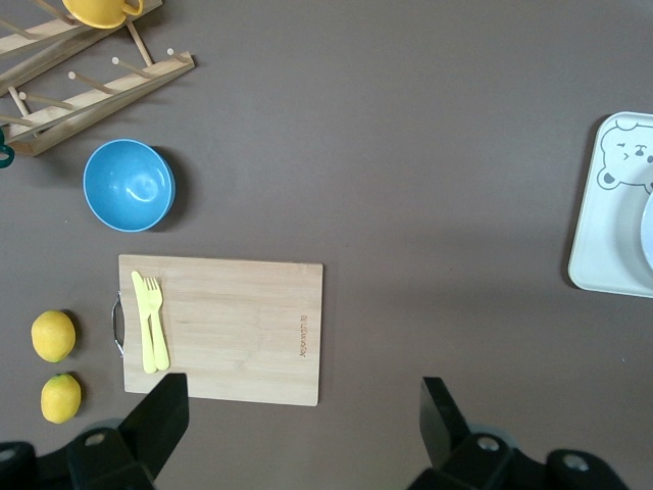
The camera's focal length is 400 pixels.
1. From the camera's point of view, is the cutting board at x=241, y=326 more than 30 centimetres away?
yes
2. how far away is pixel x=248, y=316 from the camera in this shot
63.9 centimetres
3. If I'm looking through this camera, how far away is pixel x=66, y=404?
65.5 centimetres
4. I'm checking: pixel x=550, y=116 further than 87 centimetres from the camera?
no
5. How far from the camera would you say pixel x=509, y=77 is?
57.7 centimetres
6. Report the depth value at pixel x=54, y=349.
63.3 centimetres
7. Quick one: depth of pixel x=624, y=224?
59.5 centimetres
